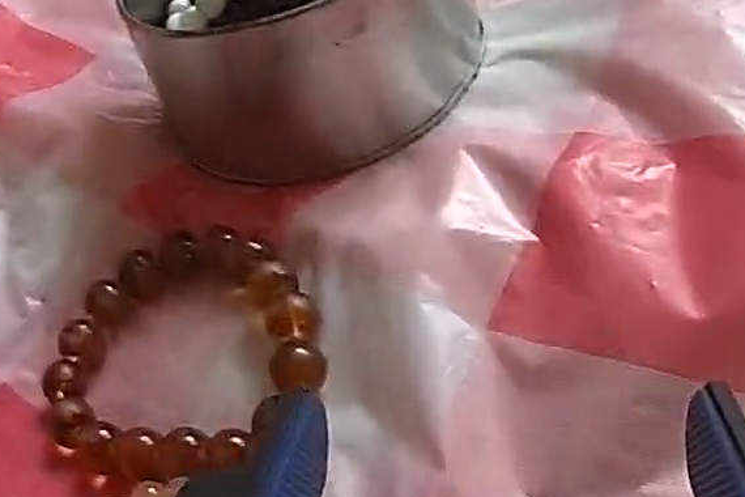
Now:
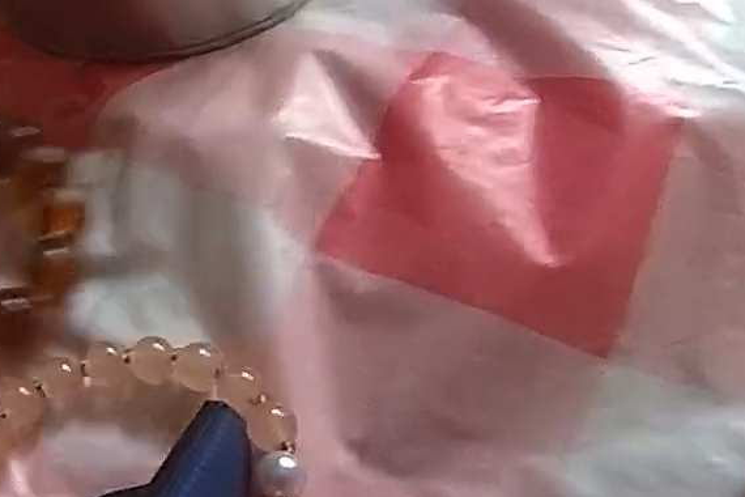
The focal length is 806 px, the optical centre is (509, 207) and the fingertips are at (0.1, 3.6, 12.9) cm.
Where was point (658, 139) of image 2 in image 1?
out of view
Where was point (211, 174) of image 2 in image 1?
[390, 274]
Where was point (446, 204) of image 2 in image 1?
[602, 273]
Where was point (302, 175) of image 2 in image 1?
[471, 264]
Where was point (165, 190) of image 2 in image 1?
[352, 293]
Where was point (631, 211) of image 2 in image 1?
out of view
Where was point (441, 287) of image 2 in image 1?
[604, 349]
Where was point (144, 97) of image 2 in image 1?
[322, 211]
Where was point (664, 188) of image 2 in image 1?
out of view
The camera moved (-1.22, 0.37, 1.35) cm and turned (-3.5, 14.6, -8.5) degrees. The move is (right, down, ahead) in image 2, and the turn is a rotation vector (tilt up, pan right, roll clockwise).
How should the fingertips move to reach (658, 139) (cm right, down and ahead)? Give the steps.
Match in image 1: out of view, so can't triangulate
Estimated depth ≈ 15.4 cm
Right of the camera = (x − centre x) × depth / focal length = (658 − 509) × 15.4 / 806 = 2.8 cm
Down from the camera = (y − centre y) × depth / focal length = (139 − 207) × 15.4 / 806 = -1.3 cm
From the fingertips = (right, down, depth) − fingertips = (2.8, -1.3, 15.4) − (0.1, 3.6, 12.9) = (2.7, -4.9, 2.5) cm
Between the fingers? no
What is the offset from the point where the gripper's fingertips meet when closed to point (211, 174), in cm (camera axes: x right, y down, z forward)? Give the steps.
Match in image 1: (390, 274)
Lens distortion: too large to triangulate
Estimated depth ≈ 14.3 cm
Right of the camera ≈ -5.6 cm
Down from the camera ≈ -0.6 cm
From the fingertips = (right, down, depth) − fingertips = (-5.6, -0.6, 14.3) − (0.1, 3.6, 12.9) = (-5.7, -4.2, 1.4) cm
Between the fingers? no
